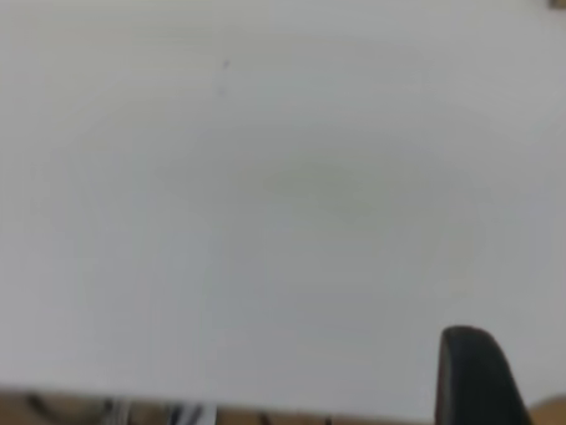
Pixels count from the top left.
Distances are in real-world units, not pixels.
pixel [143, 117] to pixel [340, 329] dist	0.199 m.
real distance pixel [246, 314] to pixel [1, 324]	0.150 m.
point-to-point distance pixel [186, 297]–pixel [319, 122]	0.149 m.
